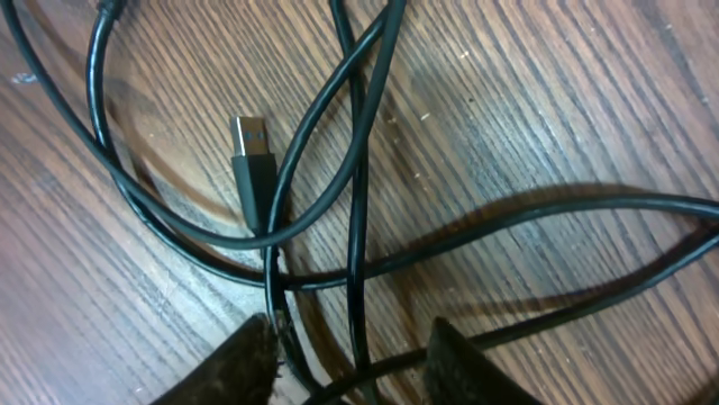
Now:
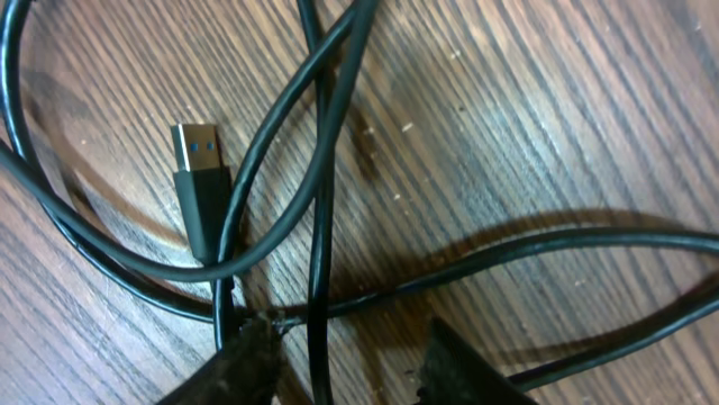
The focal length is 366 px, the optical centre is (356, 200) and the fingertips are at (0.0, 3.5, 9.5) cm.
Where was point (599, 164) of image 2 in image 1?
[589, 144]
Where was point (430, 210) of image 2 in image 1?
[446, 186]
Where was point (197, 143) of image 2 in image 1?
[250, 132]
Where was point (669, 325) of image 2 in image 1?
[650, 279]
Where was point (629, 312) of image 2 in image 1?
[618, 269]
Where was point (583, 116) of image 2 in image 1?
[574, 103]
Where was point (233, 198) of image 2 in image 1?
[280, 178]
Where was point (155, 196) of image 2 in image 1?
[211, 179]
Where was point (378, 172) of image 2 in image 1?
[400, 155]
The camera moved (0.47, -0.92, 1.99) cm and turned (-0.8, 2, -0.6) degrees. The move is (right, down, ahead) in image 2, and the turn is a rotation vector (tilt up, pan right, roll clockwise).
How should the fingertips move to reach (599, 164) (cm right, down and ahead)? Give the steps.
Match in image 1: (589, 144)
Lens distortion: small
With the camera's turn undone = (589, 144) rotated by (0.8, -2, 0.6) degrees = (572, 142)
Shift in x = 572 - 599 = -27 px
Pixels from centre = 572 - 356 = 216 px
Depth = (focal length * move right - pixels from centre * move ahead) / shift = (366 * 0.47 - 216 * 1.99) / (-27) = (172.02 - 429.84) / (-27) = -257.82 / (-27) = 9.5 cm
Right of the camera = (x - centre x) * depth / focal length = (599 - 356) * 9.5 / 366 = 6.3 cm
Down from the camera = (y - centre y) * depth / focal length = (164 - 200) * 9.5 / 366 = -0.9 cm
Offset = (right, down, depth) - fingertips = (6.3, -0.9, 9.5) - (0.0, 3.5, 9.5) = (6.3, -4.4, 0.0) cm
Is that point where the fingertips would close? no
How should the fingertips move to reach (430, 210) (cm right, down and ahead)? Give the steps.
Match in image 1: (446, 186)
Lens distortion: small
With the camera's turn undone = (446, 186) rotated by (0.8, -2, 0.6) degrees = (433, 182)
Shift in y = 182 - 210 = -28 px
Pixels from centre = 182 - 200 = -18 px
Depth = (focal length * move down - pixels from centre * move ahead) / shift = (366 * (-0.92) - (-18) * 1.99) / (-28) = (-336.72 - (-35.82)) / (-28) = -300.9 / (-28) = 10.7 cm
Right of the camera = (x - centre x) * depth / focal length = (430 - 356) * 10.7 / 366 = 2.2 cm
Down from the camera = (y - centre y) * depth / focal length = (210 - 200) * 10.7 / 366 = 0.3 cm
Offset = (right, down, depth) - fingertips = (2.2, 0.3, 10.7) - (0.0, 3.5, 9.5) = (2.2, -3.2, 1.2) cm
Is that point where the fingertips would close? no
